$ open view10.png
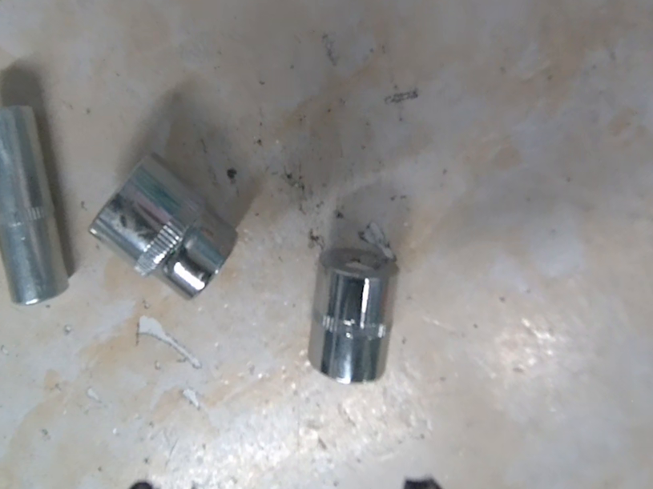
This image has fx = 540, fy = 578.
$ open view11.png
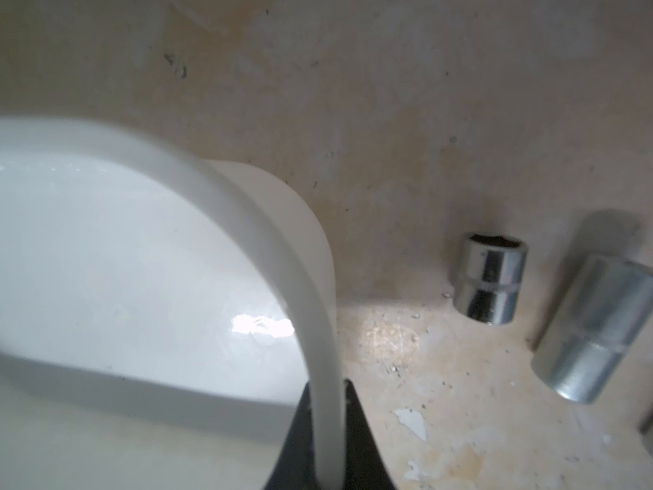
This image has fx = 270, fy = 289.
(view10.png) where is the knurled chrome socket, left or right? left
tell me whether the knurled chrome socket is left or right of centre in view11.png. right
